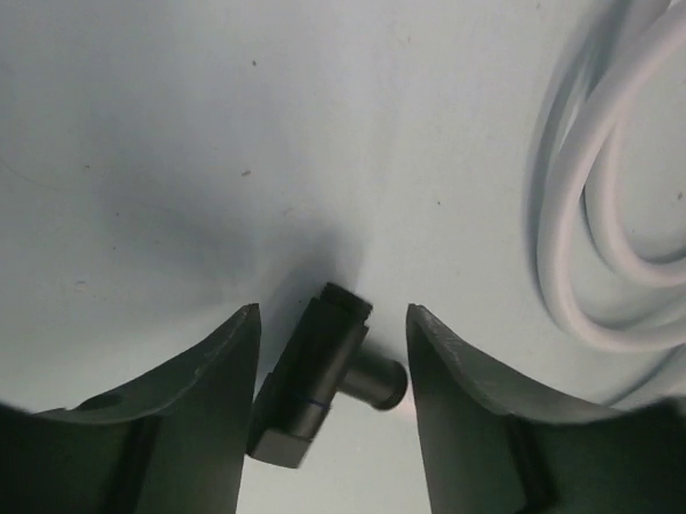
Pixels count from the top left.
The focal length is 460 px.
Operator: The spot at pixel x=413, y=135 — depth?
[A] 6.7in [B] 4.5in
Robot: A
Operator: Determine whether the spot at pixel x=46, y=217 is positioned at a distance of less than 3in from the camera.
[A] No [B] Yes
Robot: A
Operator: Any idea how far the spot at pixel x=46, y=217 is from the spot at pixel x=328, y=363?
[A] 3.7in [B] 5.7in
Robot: A
